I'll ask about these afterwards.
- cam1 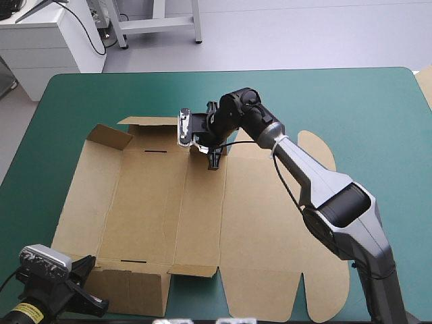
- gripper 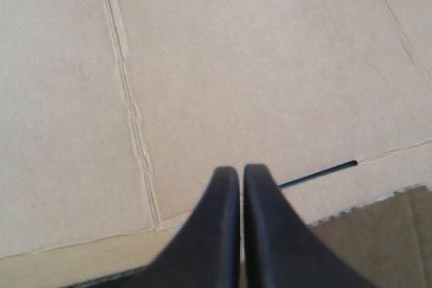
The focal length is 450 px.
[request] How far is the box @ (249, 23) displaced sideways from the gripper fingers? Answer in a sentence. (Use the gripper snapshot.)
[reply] Seen from the wrist camera, the box @ (249, 23) is offset from the fingertips by 0.010m right.
